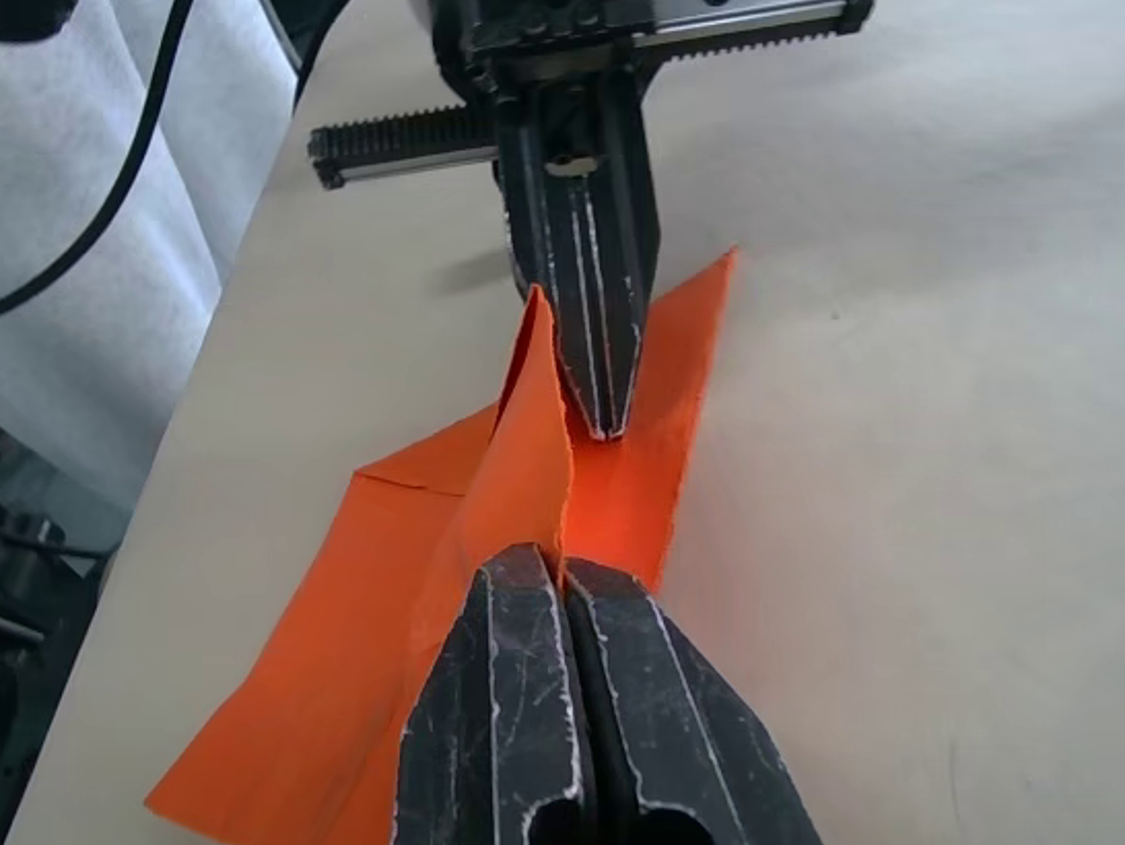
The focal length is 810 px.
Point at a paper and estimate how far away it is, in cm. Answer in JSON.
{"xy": [285, 778], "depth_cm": 13.1}
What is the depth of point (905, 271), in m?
0.155
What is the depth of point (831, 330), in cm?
15.3
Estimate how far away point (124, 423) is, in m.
0.561
